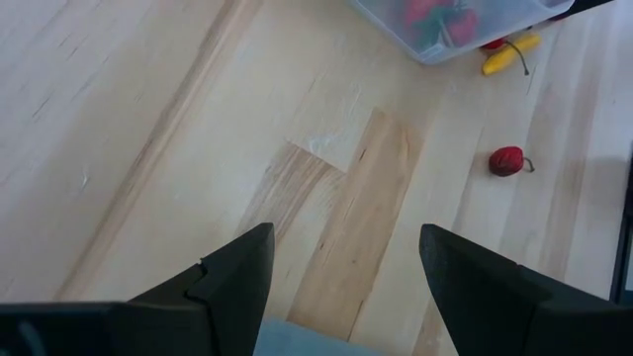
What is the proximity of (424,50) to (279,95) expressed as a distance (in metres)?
0.106

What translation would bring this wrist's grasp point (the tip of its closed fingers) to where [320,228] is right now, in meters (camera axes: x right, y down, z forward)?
(-0.009, 0.008, 0.072)

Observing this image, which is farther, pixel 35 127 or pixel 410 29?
pixel 410 29

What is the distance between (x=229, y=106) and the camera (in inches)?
6.61

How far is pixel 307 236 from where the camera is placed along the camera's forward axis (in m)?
0.178

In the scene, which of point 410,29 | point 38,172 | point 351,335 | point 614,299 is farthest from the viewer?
point 614,299

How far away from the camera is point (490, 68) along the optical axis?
0.785ft

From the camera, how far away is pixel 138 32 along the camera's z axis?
0.505 ft

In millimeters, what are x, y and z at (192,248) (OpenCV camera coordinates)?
(-62, 33, 155)

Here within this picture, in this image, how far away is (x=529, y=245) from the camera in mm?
247

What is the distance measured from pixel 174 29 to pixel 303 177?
0.330 feet

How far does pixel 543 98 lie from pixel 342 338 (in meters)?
0.255

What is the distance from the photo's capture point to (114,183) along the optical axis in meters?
0.145

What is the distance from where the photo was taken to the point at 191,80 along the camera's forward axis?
162mm

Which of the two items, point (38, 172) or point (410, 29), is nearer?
point (38, 172)

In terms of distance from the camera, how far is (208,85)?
0.165 metres

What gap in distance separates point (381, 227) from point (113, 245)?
0.464ft

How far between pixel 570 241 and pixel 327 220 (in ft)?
0.736

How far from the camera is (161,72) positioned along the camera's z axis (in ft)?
0.513

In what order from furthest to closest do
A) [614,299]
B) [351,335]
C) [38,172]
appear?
[614,299]
[351,335]
[38,172]

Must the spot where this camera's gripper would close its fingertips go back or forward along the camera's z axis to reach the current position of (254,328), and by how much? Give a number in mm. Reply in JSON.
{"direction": "back", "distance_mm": 24}

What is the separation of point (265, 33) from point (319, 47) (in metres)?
0.033

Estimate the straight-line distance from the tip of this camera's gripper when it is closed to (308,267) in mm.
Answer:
75

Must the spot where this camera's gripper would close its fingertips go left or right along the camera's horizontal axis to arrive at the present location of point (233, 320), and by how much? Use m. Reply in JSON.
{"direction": "left", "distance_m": 0.029}

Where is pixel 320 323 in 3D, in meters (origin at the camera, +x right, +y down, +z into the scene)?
(0.001, 0.079, 0.177)

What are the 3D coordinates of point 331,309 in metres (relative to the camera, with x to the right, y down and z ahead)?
(0.007, 0.072, 0.180)

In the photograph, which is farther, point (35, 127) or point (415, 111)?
point (415, 111)
